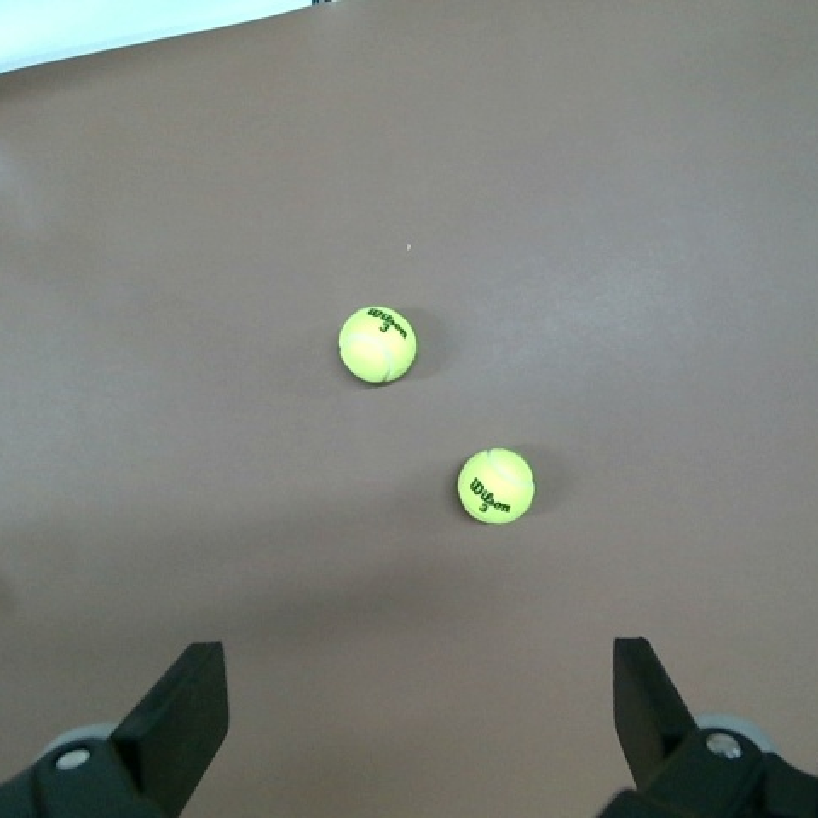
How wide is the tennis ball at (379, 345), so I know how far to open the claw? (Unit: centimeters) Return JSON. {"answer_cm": 6.7}
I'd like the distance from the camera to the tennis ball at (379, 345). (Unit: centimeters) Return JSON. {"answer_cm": 56.8}
